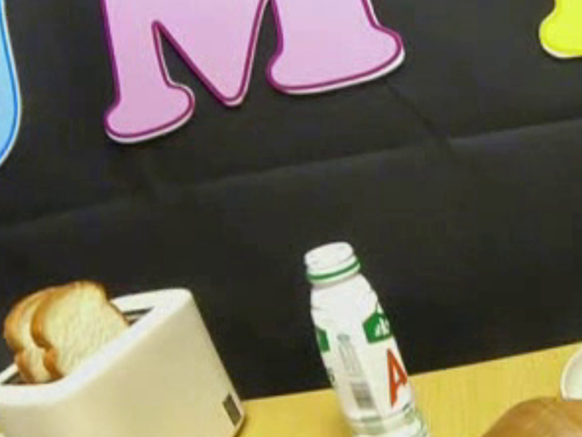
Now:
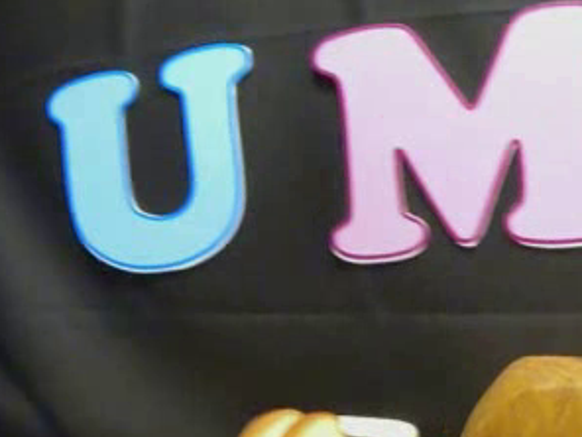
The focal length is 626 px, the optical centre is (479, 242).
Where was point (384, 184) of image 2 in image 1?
[146, 58]
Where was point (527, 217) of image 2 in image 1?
[288, 64]
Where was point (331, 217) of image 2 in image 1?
[101, 102]
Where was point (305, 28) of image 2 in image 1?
out of view
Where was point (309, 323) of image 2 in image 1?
[97, 215]
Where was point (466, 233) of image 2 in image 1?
[231, 91]
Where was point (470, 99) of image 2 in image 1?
out of view
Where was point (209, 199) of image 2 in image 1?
out of view
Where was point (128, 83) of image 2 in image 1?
out of view
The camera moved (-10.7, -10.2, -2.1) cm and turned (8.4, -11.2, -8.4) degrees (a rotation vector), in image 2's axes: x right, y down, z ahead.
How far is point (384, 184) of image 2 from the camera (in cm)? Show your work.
Same point in image 1: (146, 58)
Lens distortion: too large to triangulate
Depth ≈ 70.7 cm
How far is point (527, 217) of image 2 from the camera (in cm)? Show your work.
Same point in image 1: (288, 64)
Lens distortion: too large to triangulate
Depth ≈ 69.5 cm
